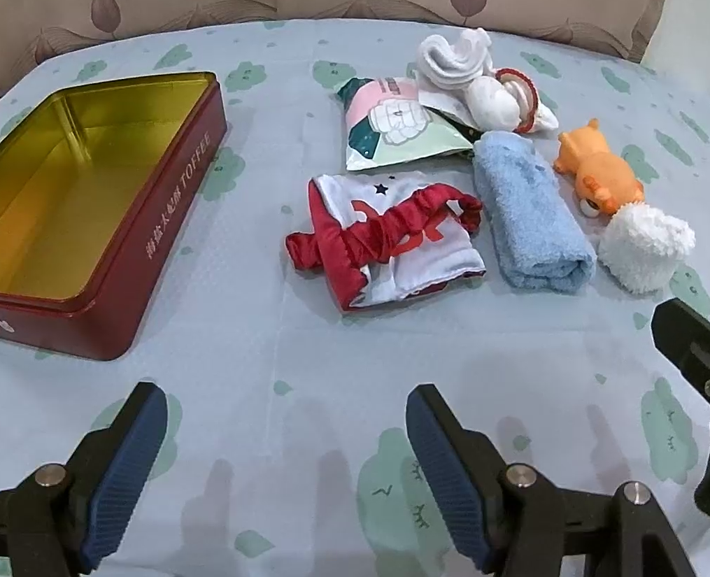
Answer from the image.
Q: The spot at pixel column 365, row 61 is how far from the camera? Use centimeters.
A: 41.8
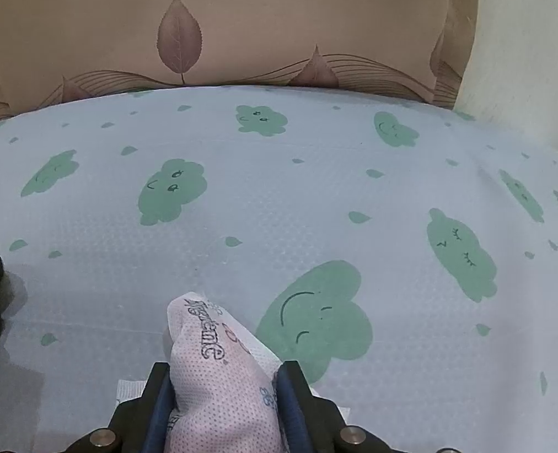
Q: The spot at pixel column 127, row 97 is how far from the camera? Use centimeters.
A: 33.9
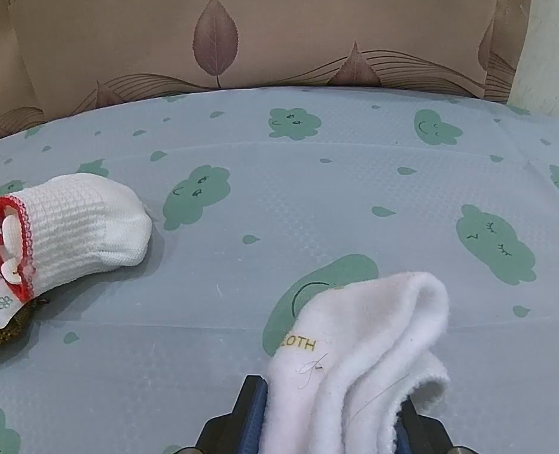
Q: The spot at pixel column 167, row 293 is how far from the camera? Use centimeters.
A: 16.7
